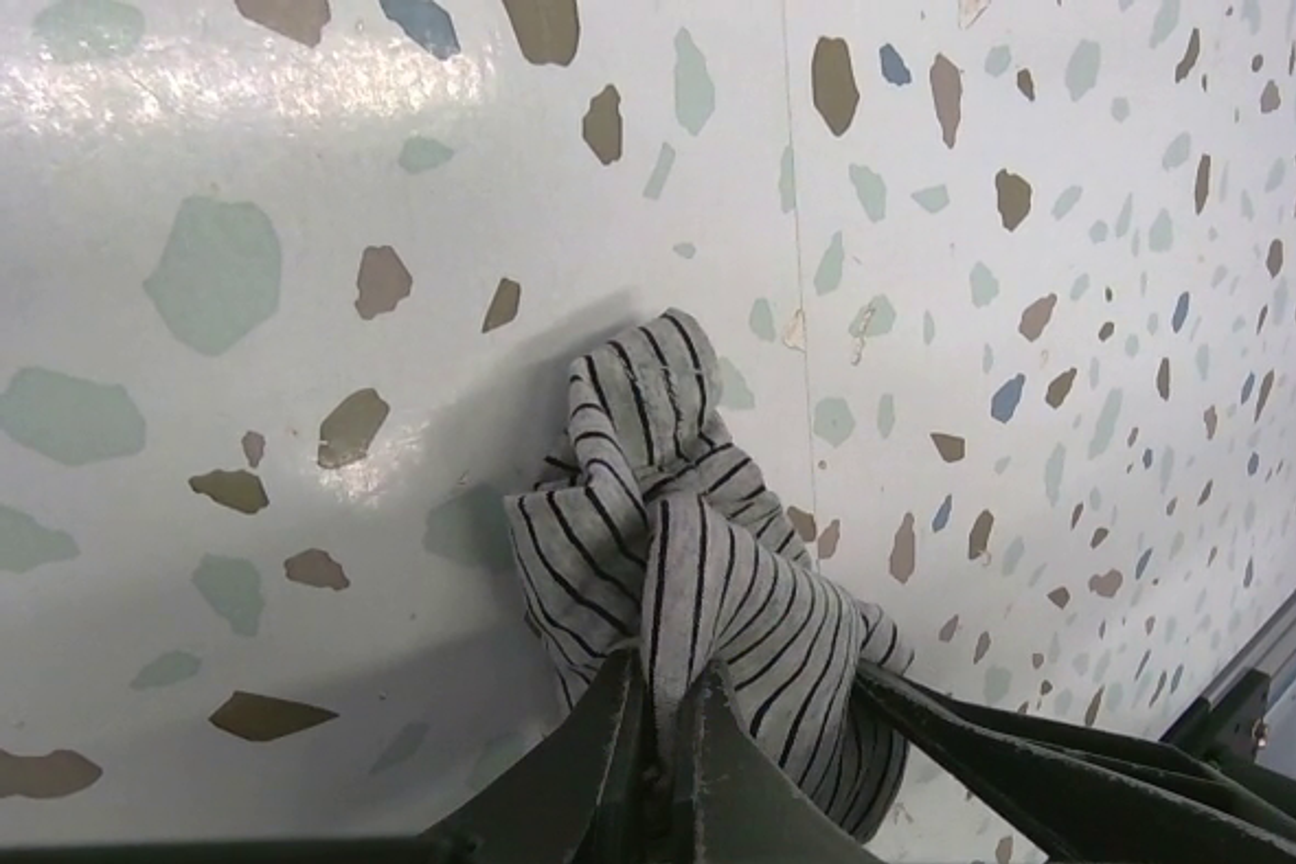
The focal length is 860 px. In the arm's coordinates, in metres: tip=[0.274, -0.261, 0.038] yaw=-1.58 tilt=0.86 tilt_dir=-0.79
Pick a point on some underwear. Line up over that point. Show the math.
Underwear: pixel (702, 547)
Where the gripper would land: (577, 623)
Offset right in the picture: about 0.003 m
Offset up in the picture: about 0.024 m
Picture right, in the arm's axes = (cos(yaw), sin(yaw)) = (cos(-1.58), sin(-1.58)) = (-0.009, -1.000)
Picture up, in the arm's axes = (-sin(yaw), cos(yaw)) = (1.000, -0.009)
Move = offset right * picture right + offset up * picture up = 0.003 * (-0.009, -1.000) + 0.024 * (1.000, -0.009) = (0.024, -0.003) m
New position = tip + move = (0.274, -0.261) + (0.024, -0.003) = (0.298, -0.264) m
Distance to move = sqrt(0.024^2 + (-0.003)^2) = 0.024 m
Already lined up (within 0.02 m)? 0.024 >= 0.02, so no
